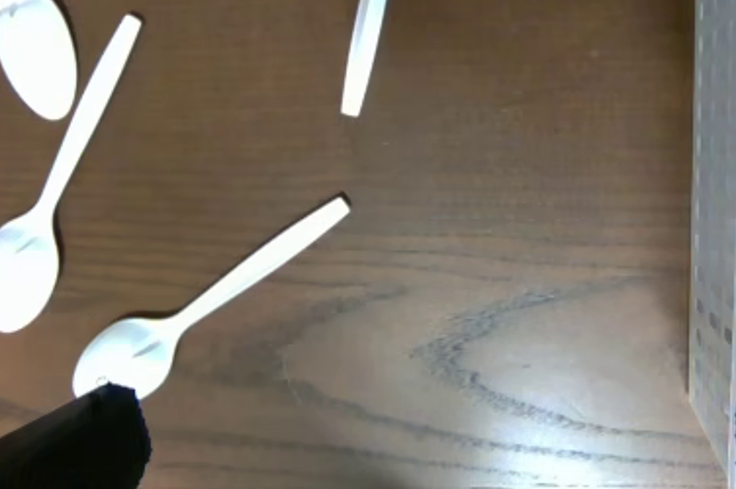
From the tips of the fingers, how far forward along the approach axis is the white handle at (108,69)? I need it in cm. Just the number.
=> 21.7
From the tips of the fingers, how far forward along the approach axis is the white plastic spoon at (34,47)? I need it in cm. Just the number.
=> 22.2
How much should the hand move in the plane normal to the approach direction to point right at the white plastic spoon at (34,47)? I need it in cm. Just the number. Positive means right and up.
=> [-18.5, 0.6]
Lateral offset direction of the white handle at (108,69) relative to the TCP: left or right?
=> left
